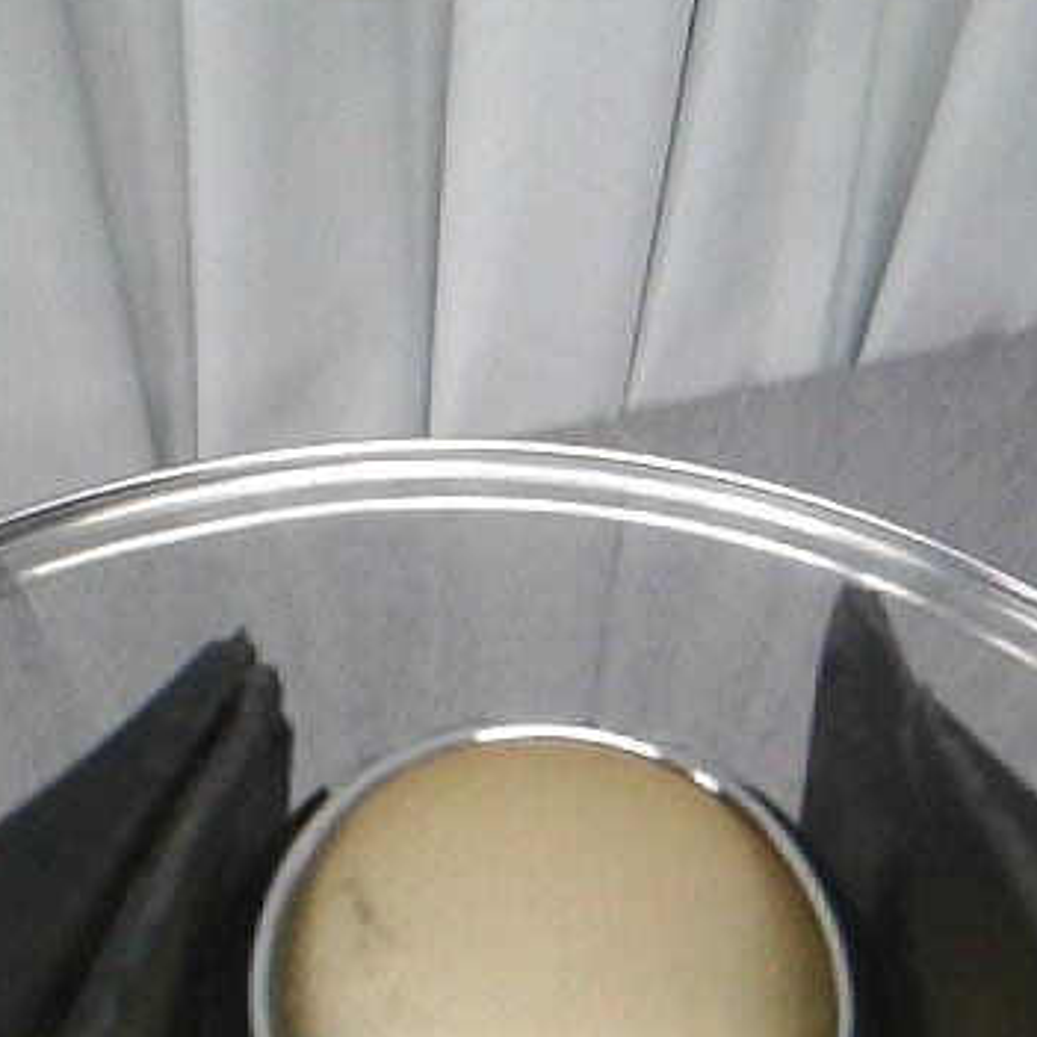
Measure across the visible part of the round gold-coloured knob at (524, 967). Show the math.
Actual size: about 3.9 cm
Endpoints: (252, 967), (852, 967)
Size in pixels = 852 - 252 = 600 px
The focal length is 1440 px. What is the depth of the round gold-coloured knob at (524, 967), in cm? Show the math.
Depth = focal length * actual size / size in pixels = 1440 * 3.9 / 600 = 9.4 cm
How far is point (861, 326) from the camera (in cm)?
68.8
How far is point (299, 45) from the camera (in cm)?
47.6
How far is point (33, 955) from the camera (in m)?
0.074
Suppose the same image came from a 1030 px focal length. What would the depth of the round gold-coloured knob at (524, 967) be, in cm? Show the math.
Depth = focal length * actual size / size in pixels = 1030 * 3.9 / 600 = 6.7 cm
